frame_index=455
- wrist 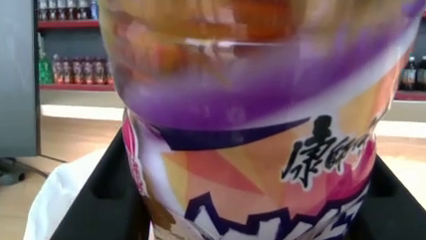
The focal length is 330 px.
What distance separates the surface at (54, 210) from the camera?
300 mm.
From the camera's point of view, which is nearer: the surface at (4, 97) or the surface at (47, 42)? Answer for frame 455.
Should be the surface at (4, 97).
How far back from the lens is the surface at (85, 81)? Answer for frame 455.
Roughly 1879 mm from the viewpoint.
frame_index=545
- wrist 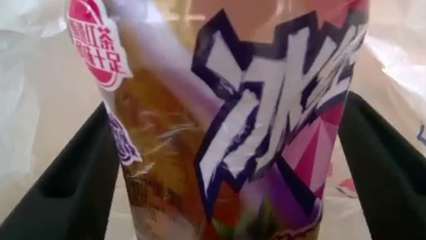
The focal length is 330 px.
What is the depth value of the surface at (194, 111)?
That's 61 mm.
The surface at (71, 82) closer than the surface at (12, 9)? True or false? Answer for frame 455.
false
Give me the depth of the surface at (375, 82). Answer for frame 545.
196 mm.
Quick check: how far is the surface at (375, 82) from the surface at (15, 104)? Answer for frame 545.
194 mm
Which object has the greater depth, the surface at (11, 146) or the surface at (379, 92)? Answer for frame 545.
My answer is the surface at (379, 92).
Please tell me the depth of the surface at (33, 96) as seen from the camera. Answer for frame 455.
Roughly 500 mm from the viewpoint.
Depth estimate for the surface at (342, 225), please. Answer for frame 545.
179 mm from the camera.
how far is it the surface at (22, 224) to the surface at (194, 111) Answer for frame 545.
Roughly 46 mm.
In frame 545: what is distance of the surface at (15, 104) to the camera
Depth: 148 mm.
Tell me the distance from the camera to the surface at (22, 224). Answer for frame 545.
Around 70 mm.
